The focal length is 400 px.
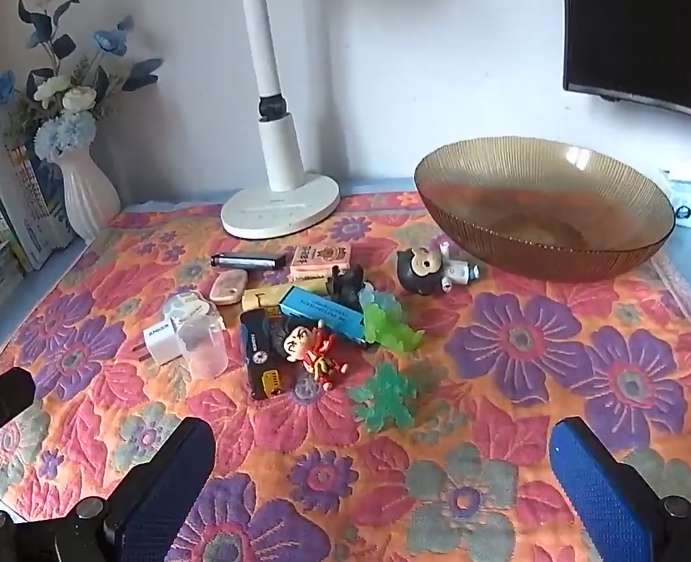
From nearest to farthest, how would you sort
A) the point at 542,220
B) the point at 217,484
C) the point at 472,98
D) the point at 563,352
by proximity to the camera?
the point at 217,484 < the point at 563,352 < the point at 542,220 < the point at 472,98

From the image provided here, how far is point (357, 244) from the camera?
423 mm

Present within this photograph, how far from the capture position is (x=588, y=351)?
0.259 meters

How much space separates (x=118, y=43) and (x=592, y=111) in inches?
27.10

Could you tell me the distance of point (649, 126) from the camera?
43.5 cm

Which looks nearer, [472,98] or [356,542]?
[356,542]

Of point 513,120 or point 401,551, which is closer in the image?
point 401,551

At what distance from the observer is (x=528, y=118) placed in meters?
0.486

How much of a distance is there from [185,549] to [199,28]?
0.620 m

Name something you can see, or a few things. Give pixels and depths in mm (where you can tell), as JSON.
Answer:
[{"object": "amber glass bowl", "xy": [544, 213]}, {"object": "white charger", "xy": [161, 341], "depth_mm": 303}, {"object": "clear plastic cup", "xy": [203, 339]}, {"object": "white desk lamp", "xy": [281, 210], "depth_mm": 484}, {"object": "blue box", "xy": [325, 310], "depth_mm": 314}, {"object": "black figurine", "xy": [425, 268], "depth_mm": 325}]

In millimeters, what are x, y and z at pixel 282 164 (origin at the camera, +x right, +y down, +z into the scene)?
(-83, -152, 504)

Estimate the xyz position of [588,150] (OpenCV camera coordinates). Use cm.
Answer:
(29.3, -16.6, 40.7)

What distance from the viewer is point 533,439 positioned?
0.695 ft

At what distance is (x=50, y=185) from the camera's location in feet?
1.751

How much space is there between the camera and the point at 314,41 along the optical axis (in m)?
0.478

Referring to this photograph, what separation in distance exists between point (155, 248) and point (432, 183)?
13.58 inches

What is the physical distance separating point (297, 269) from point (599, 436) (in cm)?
28.7

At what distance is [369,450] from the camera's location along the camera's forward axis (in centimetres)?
22.8
